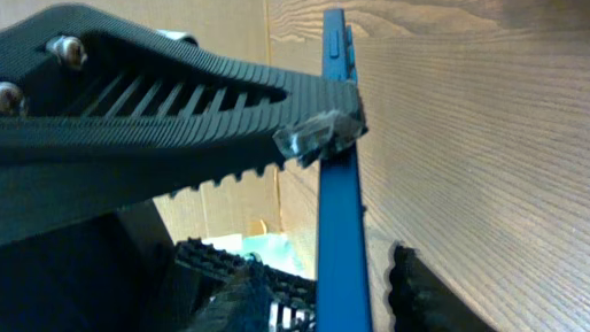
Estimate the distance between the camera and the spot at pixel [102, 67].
Roughly 8.6cm
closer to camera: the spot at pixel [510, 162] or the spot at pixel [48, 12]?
The spot at pixel [48, 12]
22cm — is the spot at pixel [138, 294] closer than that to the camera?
Yes
